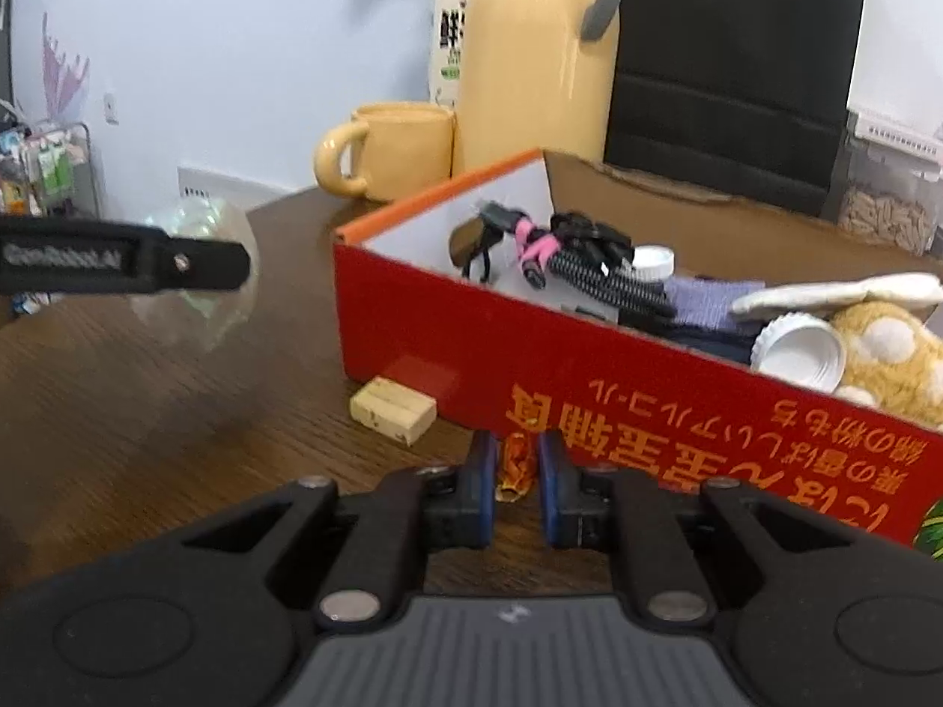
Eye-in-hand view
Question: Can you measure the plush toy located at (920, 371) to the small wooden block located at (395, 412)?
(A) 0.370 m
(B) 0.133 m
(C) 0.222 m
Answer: C

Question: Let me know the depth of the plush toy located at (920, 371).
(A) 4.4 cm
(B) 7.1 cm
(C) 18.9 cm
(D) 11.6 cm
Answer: C

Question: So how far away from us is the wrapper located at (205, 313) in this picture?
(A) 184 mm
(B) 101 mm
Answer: A

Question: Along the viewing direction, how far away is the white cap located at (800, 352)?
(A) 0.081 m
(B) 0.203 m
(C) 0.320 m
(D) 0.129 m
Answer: B

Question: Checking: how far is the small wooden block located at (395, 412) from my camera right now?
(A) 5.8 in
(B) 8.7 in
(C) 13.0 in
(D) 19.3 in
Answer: B

